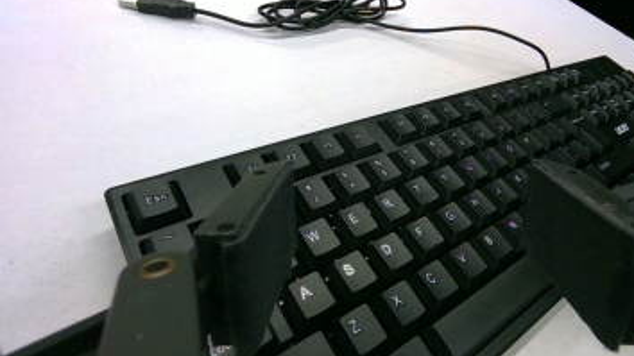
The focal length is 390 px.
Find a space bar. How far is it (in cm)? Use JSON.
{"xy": [459, 333], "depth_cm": 14.3}
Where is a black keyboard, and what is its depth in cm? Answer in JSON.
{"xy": [418, 292], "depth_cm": 15.2}
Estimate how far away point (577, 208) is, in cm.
8.0
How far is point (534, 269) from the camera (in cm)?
17.3
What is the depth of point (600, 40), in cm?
49.0
